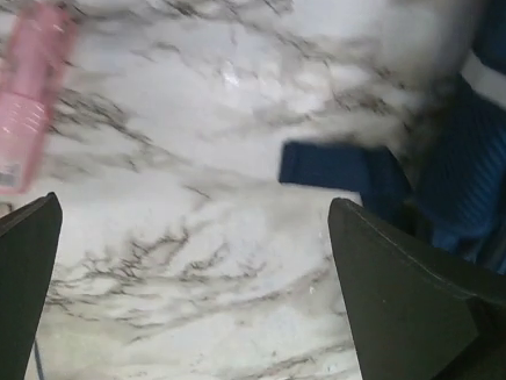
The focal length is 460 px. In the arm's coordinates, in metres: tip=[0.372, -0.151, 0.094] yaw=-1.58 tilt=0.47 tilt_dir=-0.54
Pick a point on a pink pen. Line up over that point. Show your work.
Pink pen: pixel (4, 162)
Where the gripper would land: (160, 121)
Gap right in the picture ≈ -0.069 m
Gap up in the picture ≈ -0.008 m
Picture right, in the arm's axes = (cos(yaw), sin(yaw)) = (cos(-1.58), sin(-1.58)) = (-0.009, -1.000)
Picture up, in the arm's axes = (-sin(yaw), cos(yaw)) = (1.000, -0.009)
Move = gap right × picture right + gap up × picture up = -0.069 × (-0.009, -1.000) + (-0.008) × (1.000, -0.009) = (-0.007, 0.069) m
New position = tip + move = (0.372, -0.151) + (-0.007, 0.069) = (0.365, -0.082) m
Length of the move = √((-0.007)² + 0.069²) = 0.069 m
Lined up already (within 0.02 m)? 0.069 ≥ 0.02, so no
